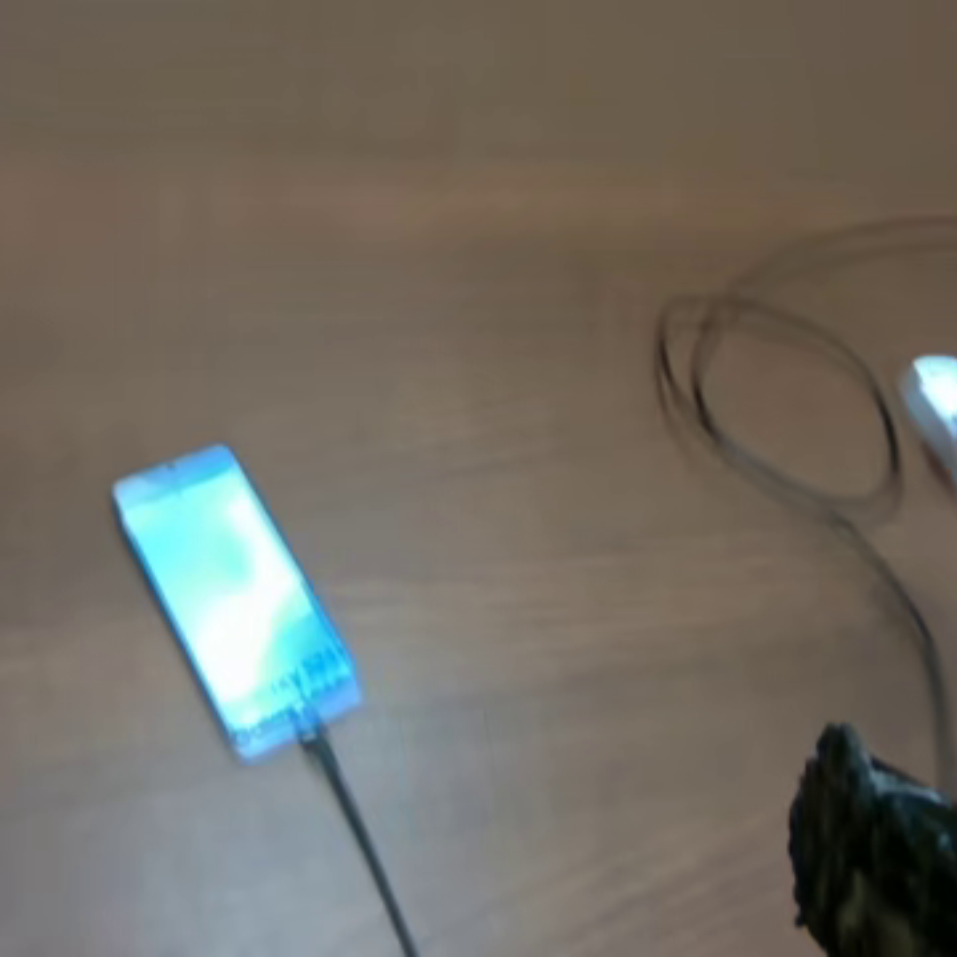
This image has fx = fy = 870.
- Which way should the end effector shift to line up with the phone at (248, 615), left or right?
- Left.
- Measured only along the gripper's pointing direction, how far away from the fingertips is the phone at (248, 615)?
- 0.313 m.
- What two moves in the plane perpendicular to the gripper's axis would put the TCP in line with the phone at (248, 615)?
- Left 0.082 m, down 0.197 m.
